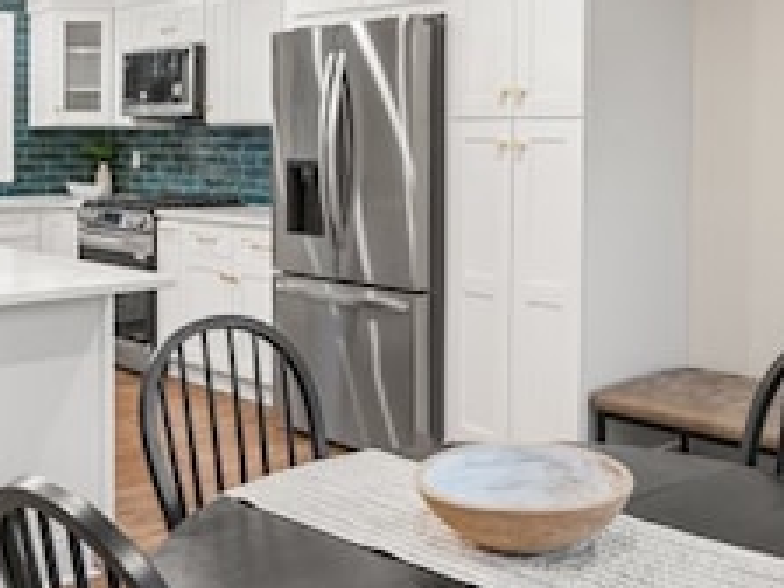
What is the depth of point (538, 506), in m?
1.644
